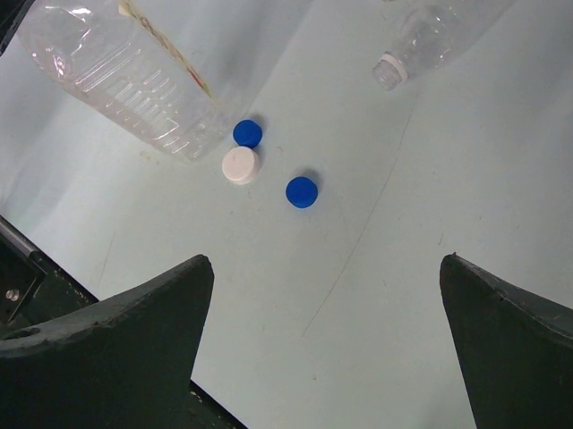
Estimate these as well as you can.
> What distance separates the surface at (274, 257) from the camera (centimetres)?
38.3 cm
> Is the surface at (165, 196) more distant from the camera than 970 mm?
nope
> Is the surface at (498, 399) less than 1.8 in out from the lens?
nope
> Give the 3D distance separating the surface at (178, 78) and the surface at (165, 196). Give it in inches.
5.7 in
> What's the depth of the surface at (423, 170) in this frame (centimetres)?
34.8 cm
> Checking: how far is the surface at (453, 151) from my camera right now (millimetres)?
342 mm
